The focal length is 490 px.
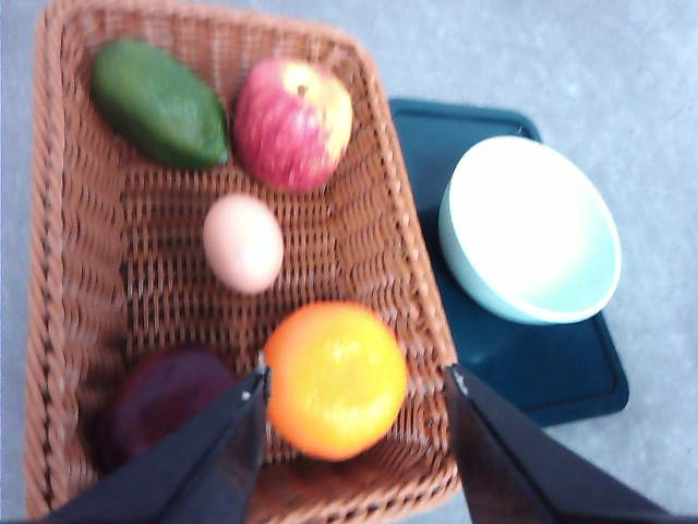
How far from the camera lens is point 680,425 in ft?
1.310

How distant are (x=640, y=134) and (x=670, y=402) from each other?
290mm

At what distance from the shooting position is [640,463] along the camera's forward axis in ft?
1.216

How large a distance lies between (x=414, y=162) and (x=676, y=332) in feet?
0.914

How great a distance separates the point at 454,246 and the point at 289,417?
0.157 m

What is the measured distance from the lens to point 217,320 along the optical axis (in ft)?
0.938

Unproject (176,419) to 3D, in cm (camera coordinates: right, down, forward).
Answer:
(-7.7, 6.5, 20.5)

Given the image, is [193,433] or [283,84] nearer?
[193,433]

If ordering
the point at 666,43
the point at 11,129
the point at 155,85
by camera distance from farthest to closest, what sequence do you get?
the point at 666,43, the point at 11,129, the point at 155,85

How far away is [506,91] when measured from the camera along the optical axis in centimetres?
48.5

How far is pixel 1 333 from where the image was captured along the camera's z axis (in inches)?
9.97

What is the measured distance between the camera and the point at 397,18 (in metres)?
0.467

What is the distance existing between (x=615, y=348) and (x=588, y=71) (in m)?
0.321

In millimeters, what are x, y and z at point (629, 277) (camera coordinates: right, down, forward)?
(239, 15, 447)

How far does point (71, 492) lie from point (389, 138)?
0.819 feet

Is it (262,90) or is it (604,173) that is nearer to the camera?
(262,90)

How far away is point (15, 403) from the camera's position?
0.801 feet

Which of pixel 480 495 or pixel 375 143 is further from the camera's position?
pixel 375 143

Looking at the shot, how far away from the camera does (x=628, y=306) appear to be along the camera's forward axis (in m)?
0.433

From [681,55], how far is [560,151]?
1.081ft

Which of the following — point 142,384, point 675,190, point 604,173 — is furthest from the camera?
point 675,190

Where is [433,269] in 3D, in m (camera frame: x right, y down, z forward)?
(0.052, 0.006, 0.368)

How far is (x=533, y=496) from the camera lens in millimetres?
76
